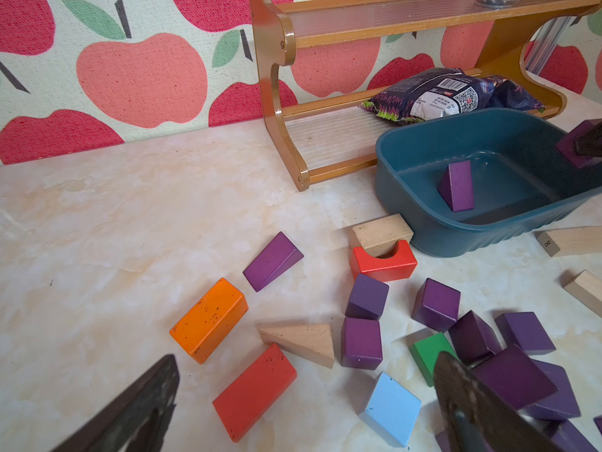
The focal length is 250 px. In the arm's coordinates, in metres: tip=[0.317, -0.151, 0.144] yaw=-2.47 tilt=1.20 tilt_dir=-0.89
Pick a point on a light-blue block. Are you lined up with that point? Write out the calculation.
Light-blue block: pixel (391, 410)
Going straight down, the gripper lands at: (304, 415)
Offset right in the image: about 0.059 m
Offset up in the image: about -0.001 m
Image right, in the arm's axes = (cos(yaw), sin(yaw)) = (cos(-2.47), sin(-2.47)) = (-0.783, -0.622)
Image up, in the arm's axes = (-sin(yaw), cos(yaw)) = (0.622, -0.783)
Move = offset right * image right + offset up * image up = 0.059 * (-0.783, -0.622) + (-0.001) * (0.622, -0.783) = (-0.047, -0.036) m
Goal = tip + move = (0.317, -0.151) + (-0.047, -0.036) = (0.270, -0.187) m
Distance to move = sqrt((-0.047)^2 + (-0.036)^2) = 0.059 m
Lined up (within 0.02 m)? 0.059 >= 0.02, so no
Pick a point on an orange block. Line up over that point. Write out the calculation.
Orange block: pixel (218, 311)
Going straight down, the gripper lands at: (304, 415)
Offset right in the image: about -0.074 m
Offset up in the image: about 0.064 m
Image right, in the arm's axes = (cos(yaw), sin(yaw)) = (cos(-2.47), sin(-2.47)) = (-0.783, -0.622)
Image up, in the arm's axes = (-sin(yaw), cos(yaw)) = (0.622, -0.783)
Move = offset right * image right + offset up * image up = -0.074 * (-0.783, -0.622) + 0.064 * (0.622, -0.783) = (0.098, -0.004) m
Goal = tip + move = (0.317, -0.151) + (0.098, -0.004) = (0.415, -0.155) m
Distance to move = sqrt(0.098^2 + (-0.004)^2) = 0.098 m
Lined up before moving (within 0.02 m)? 0.098 >= 0.02, so no
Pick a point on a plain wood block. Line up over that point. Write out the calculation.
Plain wood block: pixel (592, 239)
Going straight down, the gripper lands at: (304, 415)
Offset right in the image: about 0.318 m
Offset up in the image: about 0.146 m
Image right, in the arm's axes = (cos(yaw), sin(yaw)) = (cos(-2.47), sin(-2.47)) = (-0.783, -0.622)
Image up, in the arm's axes = (-sin(yaw), cos(yaw)) = (0.622, -0.783)
Move = offset right * image right + offset up * image up = 0.318 * (-0.783, -0.622) + 0.146 * (0.622, -0.783) = (-0.158, -0.312) m
Goal = tip + move = (0.317, -0.151) + (-0.158, -0.312) = (0.159, -0.463) m
Distance to move = sqrt((-0.158)^2 + (-0.312)^2) = 0.350 m
Lined up before moving (within 0.02 m)? 0.350 >= 0.02, so no
